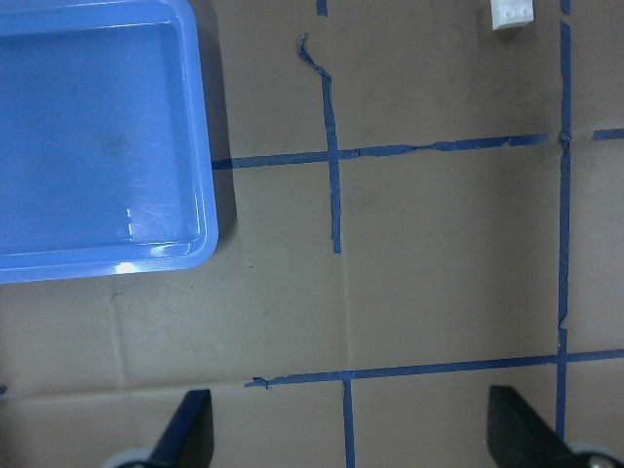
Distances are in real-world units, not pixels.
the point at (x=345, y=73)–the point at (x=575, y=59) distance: 23 centimetres.
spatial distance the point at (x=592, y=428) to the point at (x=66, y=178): 64 centimetres.
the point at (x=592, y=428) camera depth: 52 centimetres.
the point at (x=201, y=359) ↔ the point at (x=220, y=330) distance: 4 centimetres.
